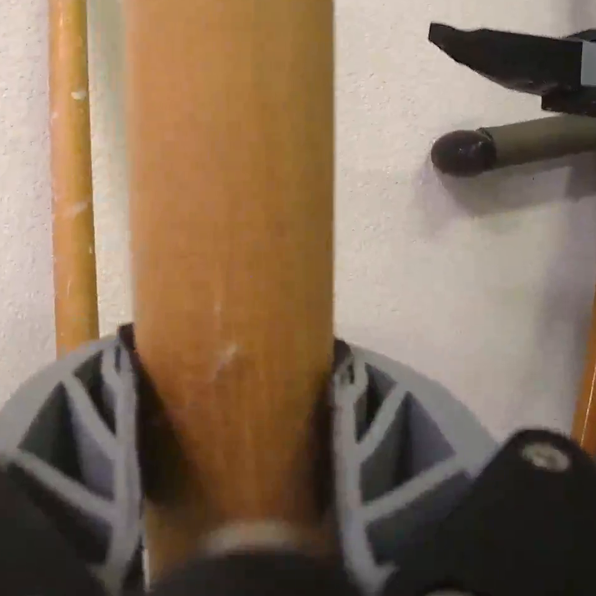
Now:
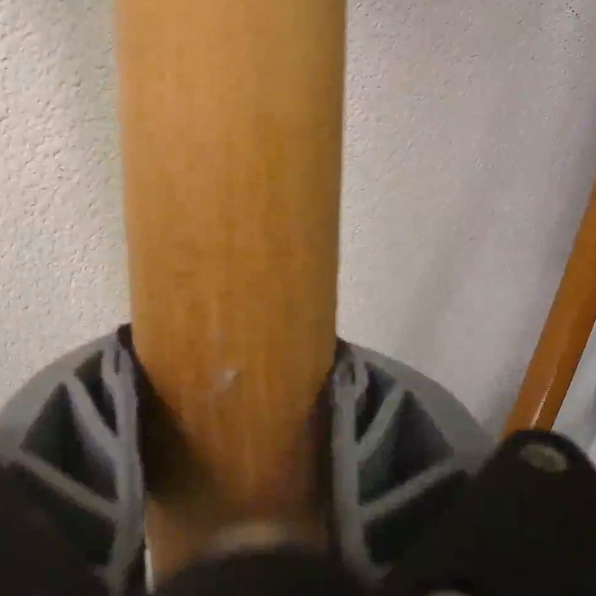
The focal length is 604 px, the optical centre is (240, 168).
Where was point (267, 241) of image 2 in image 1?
moved
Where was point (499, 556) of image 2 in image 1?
on the gripper
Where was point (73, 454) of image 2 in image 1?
on the gripper
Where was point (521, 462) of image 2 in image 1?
on the gripper
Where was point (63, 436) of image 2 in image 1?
on the gripper
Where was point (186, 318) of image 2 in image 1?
moved
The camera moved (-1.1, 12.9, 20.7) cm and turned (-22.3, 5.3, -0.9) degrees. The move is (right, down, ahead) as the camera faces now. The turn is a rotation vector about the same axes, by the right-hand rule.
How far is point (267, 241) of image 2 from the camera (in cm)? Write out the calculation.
Same point in image 1: it moved, so can't triangulate
Depth by eye ~ 9.6 cm
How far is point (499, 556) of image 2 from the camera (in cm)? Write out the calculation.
Same point in image 1: it moves with the camera, so can't triangulate
Depth by eye ~ 6.1 cm
